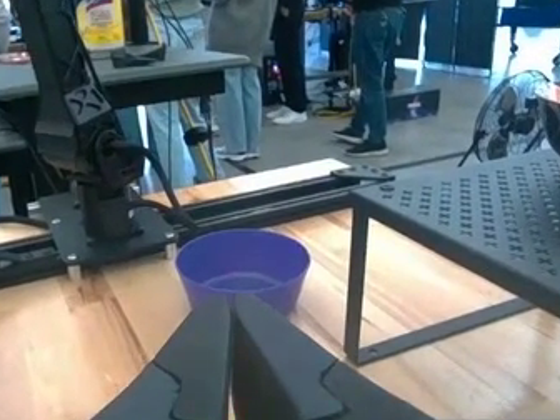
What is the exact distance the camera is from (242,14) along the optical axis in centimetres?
335.3

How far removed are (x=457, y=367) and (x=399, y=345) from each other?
4.3 centimetres

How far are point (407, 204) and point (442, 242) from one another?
46 millimetres

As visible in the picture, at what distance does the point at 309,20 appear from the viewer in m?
4.27

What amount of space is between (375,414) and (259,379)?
0.02 m

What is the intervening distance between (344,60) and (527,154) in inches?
161.83

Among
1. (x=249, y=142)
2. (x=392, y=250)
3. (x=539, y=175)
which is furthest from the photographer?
(x=249, y=142)

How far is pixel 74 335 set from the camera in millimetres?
440

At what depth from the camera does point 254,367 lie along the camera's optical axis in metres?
0.08

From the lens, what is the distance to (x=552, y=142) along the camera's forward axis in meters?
0.38

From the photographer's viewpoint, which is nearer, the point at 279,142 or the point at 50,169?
the point at 50,169

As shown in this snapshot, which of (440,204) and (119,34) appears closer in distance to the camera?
(440,204)

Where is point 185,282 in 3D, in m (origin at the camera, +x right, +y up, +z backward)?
(-0.081, -0.062, -0.456)

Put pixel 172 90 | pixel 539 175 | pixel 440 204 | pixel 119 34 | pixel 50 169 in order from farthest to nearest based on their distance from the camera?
pixel 119 34
pixel 172 90
pixel 50 169
pixel 539 175
pixel 440 204

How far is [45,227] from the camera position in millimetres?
630

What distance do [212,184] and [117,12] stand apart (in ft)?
2.34

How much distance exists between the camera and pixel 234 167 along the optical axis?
3304 mm

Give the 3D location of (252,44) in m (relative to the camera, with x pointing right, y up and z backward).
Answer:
(-0.187, 1.049, -3.485)

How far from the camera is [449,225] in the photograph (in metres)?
0.32

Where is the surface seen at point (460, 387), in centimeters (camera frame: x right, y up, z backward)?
(12.3, -12.4, -40.3)

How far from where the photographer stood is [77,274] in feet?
1.72

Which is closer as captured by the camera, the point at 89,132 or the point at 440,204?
the point at 440,204

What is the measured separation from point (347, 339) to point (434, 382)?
65mm
